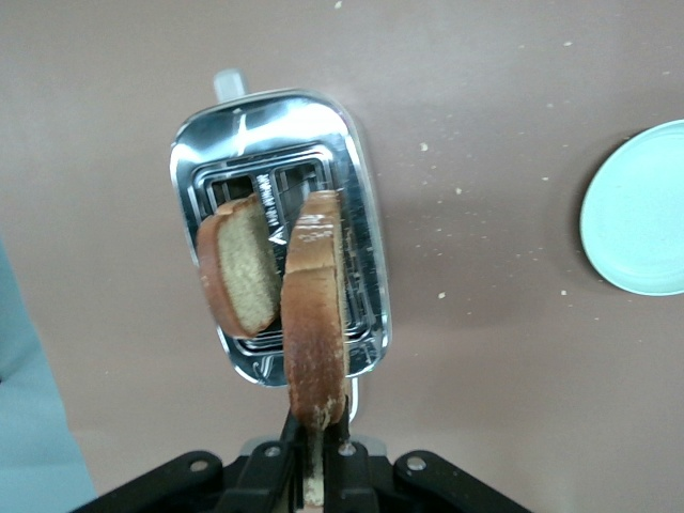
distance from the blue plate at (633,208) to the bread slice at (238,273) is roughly 45.1 cm
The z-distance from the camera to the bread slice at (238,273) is 31.7 cm.
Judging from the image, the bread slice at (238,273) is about 10.8 cm long.
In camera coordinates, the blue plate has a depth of 47.7 cm.
